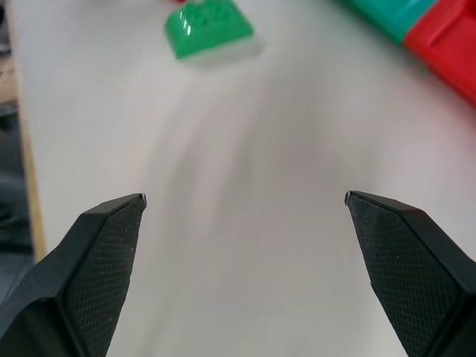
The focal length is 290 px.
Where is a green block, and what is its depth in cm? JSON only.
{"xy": [209, 24], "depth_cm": 20.6}
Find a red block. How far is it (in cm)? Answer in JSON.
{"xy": [442, 37], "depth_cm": 16.8}
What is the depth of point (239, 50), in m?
0.23
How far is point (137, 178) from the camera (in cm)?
18.3
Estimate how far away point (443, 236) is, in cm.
6.7
